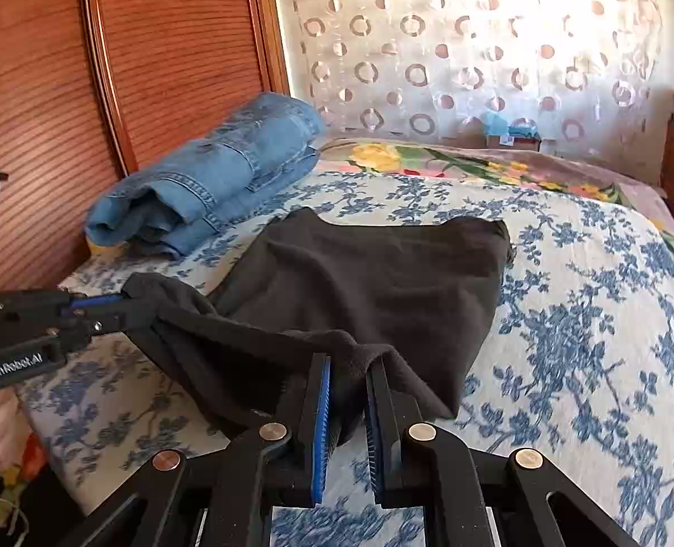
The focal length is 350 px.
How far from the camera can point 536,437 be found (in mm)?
145

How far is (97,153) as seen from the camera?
0.74 meters

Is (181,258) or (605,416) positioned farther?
(181,258)

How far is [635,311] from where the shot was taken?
195 mm

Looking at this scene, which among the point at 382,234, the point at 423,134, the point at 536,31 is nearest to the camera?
the point at 382,234

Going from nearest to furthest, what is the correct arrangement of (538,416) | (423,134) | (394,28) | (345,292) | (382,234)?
(538,416) < (345,292) < (382,234) < (394,28) < (423,134)

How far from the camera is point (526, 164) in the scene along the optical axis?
111.8 centimetres

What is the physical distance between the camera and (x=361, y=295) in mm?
241

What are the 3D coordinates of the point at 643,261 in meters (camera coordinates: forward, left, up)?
(0.239, -0.293, 0.013)

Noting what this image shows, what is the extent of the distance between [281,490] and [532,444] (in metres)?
0.14

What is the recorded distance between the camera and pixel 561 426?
0.15m

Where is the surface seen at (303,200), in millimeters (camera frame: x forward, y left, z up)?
(417, 40, 89)

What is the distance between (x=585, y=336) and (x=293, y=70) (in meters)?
2.43

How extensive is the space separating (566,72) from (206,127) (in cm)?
183.9

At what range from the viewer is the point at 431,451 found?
0.233 feet

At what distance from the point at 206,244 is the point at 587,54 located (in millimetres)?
2096

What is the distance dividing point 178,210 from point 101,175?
2.365ft

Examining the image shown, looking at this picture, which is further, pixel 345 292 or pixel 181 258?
pixel 181 258

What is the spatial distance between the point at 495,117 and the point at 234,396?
6.786ft

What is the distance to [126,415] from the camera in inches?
7.40

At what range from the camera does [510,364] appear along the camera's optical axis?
0.19 metres

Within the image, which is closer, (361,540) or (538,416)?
(361,540)

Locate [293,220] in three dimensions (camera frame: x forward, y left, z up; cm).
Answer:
(32.8, 4.1, 5.0)
